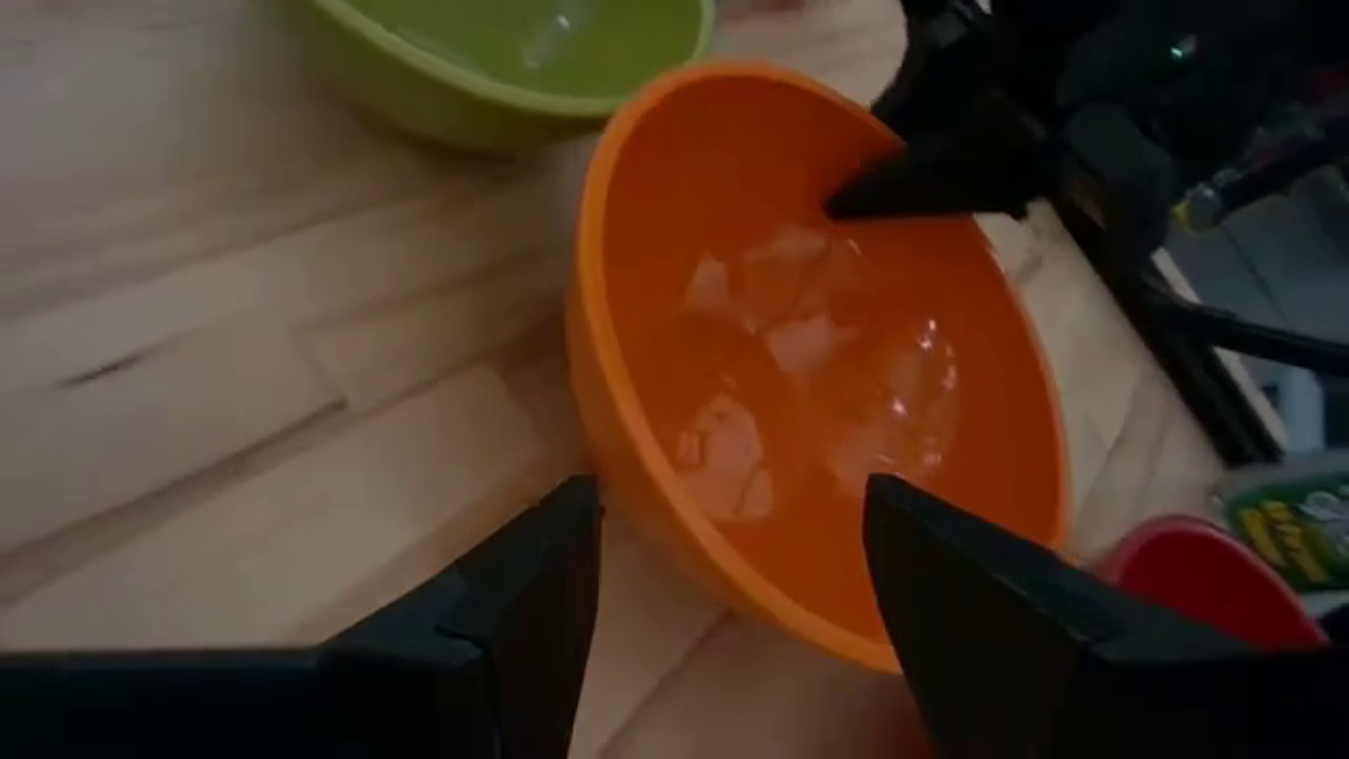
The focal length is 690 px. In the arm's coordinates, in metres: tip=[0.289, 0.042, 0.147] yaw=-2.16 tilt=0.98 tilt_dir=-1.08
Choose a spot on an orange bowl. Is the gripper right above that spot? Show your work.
Orange bowl: pixel (804, 348)
Spot straight below the gripper: (447, 620)
Error right in the image ≈ 0.134 m
Error up in the image ≈ 0.126 m
Image right, in the arm's axes = (cos(yaw), sin(yaw)) = (cos(-2.16), sin(-2.16)) = (-0.556, -0.831)
Image up, in the arm's axes = (-sin(yaw), cos(yaw)) = (0.831, -0.556)
Move = error right × image right + error up × image up = 0.134 × (-0.556, -0.831) + 0.126 × (0.831, -0.556) = (0.030, -0.181) m
Target = tip + move = (0.289, 0.042) + (0.030, -0.181) = (0.319, -0.139) m
Distance to move = √(0.030² + (-0.181)²) = 0.183 m
Lined up (within 0.02 m)? 0.183 ≥ 0.02, so no
